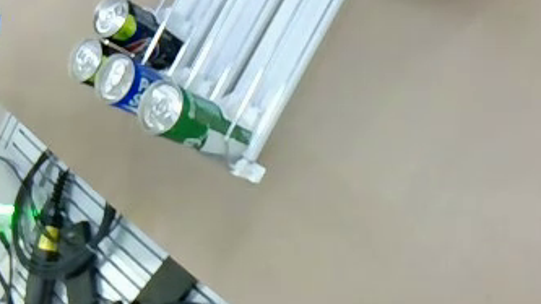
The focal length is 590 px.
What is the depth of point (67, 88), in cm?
80.2
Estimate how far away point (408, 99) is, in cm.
58.1
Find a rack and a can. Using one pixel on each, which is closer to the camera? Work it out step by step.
Rack: at (252, 0), depth ≈ 68.0 cm
Can: at (122, 80), depth ≈ 55.8 cm
Compare the depths: 55.8 < 68.0
Answer: can
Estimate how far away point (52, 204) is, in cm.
94.8
